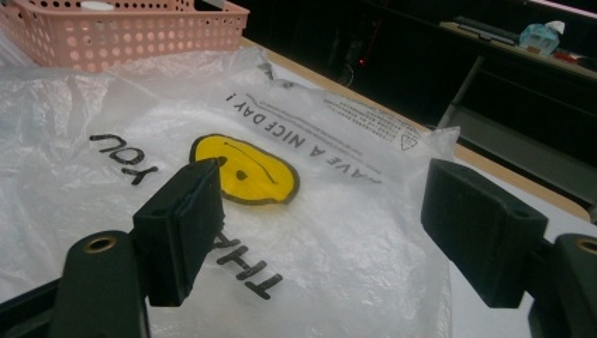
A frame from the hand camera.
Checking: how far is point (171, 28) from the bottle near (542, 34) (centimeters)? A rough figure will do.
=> 123 cm.
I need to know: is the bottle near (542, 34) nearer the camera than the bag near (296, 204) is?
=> No.
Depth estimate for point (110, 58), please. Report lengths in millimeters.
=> 366 mm.
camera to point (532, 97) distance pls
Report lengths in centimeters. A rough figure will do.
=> 137 cm.
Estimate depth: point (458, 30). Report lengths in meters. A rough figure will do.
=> 1.10 m.
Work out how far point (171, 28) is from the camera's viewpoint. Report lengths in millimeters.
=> 402 mm.
